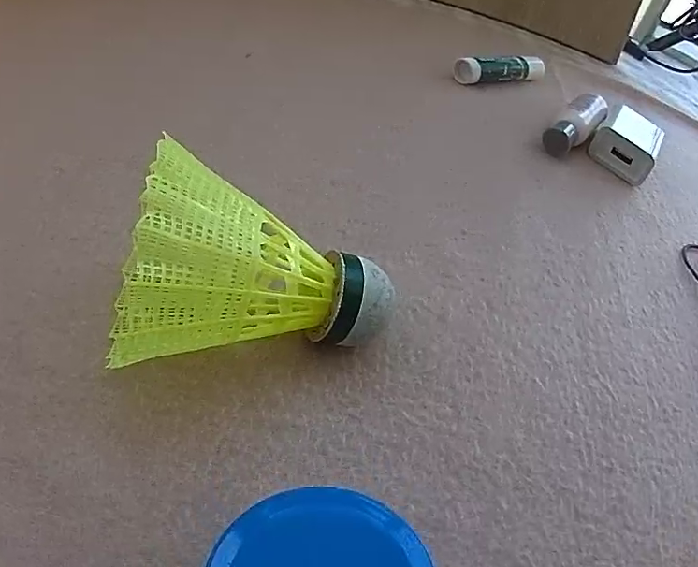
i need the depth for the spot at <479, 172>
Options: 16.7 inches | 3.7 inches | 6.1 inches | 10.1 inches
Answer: 10.1 inches
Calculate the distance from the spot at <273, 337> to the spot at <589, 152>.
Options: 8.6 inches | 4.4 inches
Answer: 8.6 inches
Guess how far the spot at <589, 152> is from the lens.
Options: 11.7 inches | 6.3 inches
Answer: 11.7 inches
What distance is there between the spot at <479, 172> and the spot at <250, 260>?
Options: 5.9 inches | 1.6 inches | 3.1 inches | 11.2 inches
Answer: 5.9 inches
